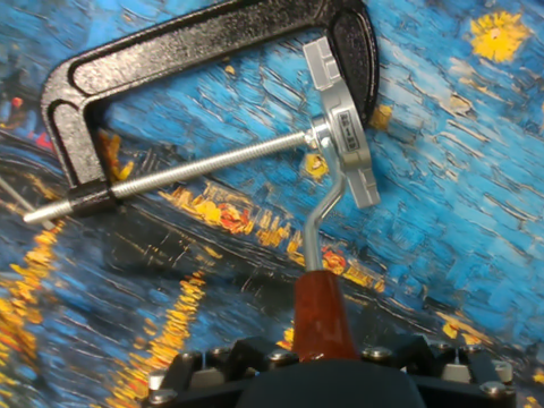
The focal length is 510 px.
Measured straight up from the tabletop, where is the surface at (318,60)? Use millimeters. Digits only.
29

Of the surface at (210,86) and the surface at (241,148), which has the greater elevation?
surface at (241,148)

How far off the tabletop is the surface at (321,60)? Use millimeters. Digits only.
29

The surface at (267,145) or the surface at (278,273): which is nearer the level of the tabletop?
surface at (278,273)

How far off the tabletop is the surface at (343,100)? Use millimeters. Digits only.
81

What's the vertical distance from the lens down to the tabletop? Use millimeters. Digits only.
466

